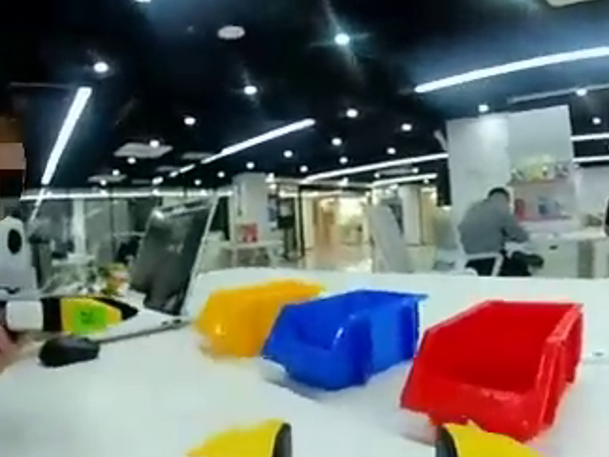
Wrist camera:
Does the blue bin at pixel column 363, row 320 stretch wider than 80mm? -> yes
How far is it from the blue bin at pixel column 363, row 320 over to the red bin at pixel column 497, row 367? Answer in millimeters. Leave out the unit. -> 149
